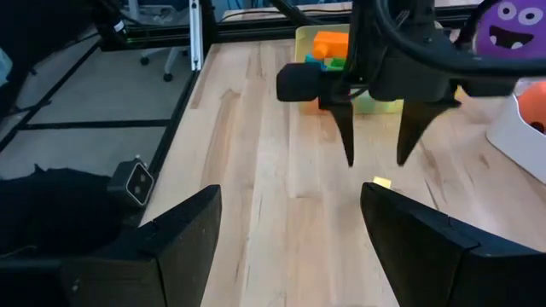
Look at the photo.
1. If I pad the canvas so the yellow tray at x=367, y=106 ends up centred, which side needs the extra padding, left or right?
right
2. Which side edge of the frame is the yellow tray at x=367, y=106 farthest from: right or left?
left
